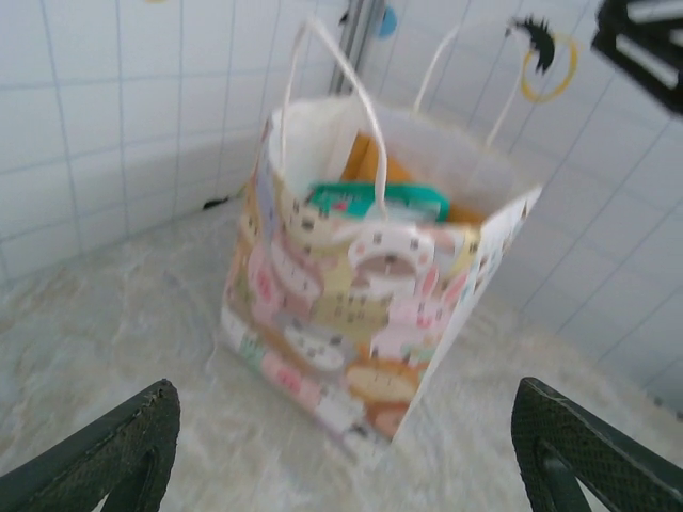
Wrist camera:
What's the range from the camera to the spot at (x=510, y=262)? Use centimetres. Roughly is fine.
About 67 cm.

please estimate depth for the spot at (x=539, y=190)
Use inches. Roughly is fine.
The depth is 12 in.

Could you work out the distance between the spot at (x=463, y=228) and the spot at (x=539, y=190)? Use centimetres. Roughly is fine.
About 11 cm.

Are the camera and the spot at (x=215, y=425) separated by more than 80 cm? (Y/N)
N.

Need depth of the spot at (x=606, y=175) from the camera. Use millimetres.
546 mm or so.

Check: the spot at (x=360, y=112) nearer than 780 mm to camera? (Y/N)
Y.

